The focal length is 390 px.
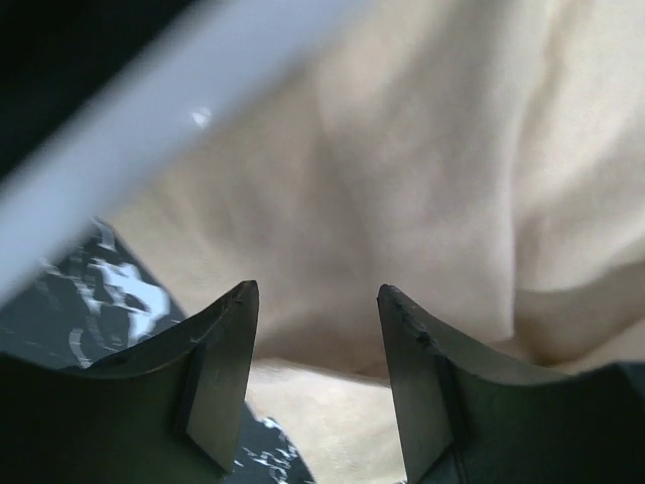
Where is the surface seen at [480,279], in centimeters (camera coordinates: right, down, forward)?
(5.9, 1.3, 14.7)

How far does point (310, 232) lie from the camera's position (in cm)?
17.2

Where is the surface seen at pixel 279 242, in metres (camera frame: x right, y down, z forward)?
(-0.020, -0.001, 0.174)

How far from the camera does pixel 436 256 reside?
0.150 meters

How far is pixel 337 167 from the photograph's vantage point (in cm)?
15.5

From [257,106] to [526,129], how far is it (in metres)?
0.102

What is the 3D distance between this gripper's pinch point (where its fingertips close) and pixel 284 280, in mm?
35

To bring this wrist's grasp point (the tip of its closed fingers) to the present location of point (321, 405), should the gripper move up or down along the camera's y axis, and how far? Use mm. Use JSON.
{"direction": "down", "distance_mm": 59}

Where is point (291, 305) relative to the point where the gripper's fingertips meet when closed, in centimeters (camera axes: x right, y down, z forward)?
(-1.3, 0.9, 3.6)

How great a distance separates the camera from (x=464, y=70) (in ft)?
0.431

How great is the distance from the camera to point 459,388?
0.068 m

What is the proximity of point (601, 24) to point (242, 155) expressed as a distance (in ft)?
0.435

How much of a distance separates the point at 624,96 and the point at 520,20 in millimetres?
48

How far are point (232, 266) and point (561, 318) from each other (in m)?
0.150

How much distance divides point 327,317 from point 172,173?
0.303 feet

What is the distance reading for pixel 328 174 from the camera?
6.22 inches

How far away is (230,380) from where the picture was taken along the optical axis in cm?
10.7

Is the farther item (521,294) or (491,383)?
(521,294)

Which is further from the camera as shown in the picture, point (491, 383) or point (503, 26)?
point (503, 26)

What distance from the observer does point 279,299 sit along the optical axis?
184 mm

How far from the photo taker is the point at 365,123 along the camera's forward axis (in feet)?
0.481

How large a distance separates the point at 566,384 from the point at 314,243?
138 millimetres

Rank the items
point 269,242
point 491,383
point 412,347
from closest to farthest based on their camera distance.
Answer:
1. point 491,383
2. point 412,347
3. point 269,242

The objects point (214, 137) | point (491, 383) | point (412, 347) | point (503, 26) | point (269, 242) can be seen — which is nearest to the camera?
point (491, 383)

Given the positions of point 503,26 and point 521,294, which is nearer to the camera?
point 503,26

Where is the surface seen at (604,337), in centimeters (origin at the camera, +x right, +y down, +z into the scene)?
(12.4, 4.1, 17.2)

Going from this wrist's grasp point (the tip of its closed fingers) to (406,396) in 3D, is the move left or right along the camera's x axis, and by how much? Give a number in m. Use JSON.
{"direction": "right", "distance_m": 0.025}
